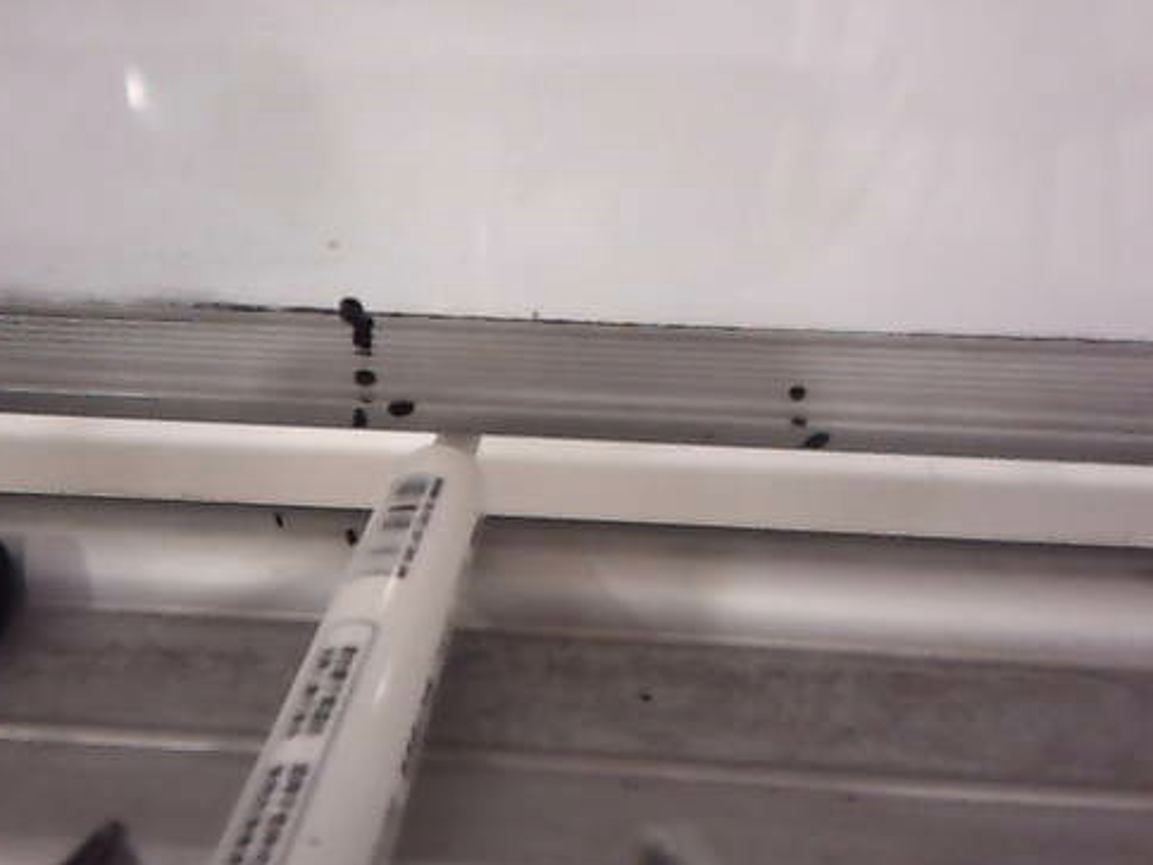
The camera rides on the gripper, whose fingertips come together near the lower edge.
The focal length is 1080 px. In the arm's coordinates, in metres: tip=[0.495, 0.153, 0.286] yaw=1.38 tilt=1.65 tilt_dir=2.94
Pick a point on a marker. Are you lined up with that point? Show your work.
Marker: pixel (341, 747)
Where the gripper would land if lowered straight down: (379, 854)
Gap right in the picture ≈ -0.004 m
Gap up in the picture ≈ 0.009 m
Picture right, in the arm's axes = (cos(yaw), sin(yaw)) = (cos(1.38), sin(1.38)) = (0.190, 0.982)
Picture up, in the arm's axes = (-sin(yaw), cos(yaw)) = (-0.982, 0.190)
Move = gap right · picture right + gap up · picture up = -0.004 · (0.190, 0.982) + 0.009 · (-0.982, 0.190) = (-0.010, -0.002) m
New position = tip + move = (0.495, 0.153) + (-0.010, -0.002) = (0.485, 0.151) m
Length of the move = √((-0.010)² + (-0.002)²) = 0.010 m
Lined up (within 0.02 m)? 0.010 < 0.02, so yes
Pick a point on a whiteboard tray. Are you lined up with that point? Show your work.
Whiteboard tray: pixel (849, 675)
Where the gripper would land if lowered straight down: (379, 854)
Gap right in the picture ≈ 0.057 m
Gap up in the picture ≈ 0.048 m
Picture right, in the arm's axes = (cos(yaw), sin(yaw)) = (cos(1.38), sin(1.38)) = (0.190, 0.982)
Picture up, in the arm's axes = (-sin(yaw), cos(yaw)) = (-0.982, 0.190)
Move = gap right · picture right + gap up · picture up = 0.057 · (0.190, 0.982) + 0.048 · (-0.982, 0.190) = (-0.036, 0.065) m
New position = tip + move = (0.495, 0.153) + (-0.036, 0.065) = (0.459, 0.218) m
Length of the move = √((-0.036)² + 0.065²) = 0.074 m
Lined up (within 0.02 m)? 0.074 ≥ 0.02, so no
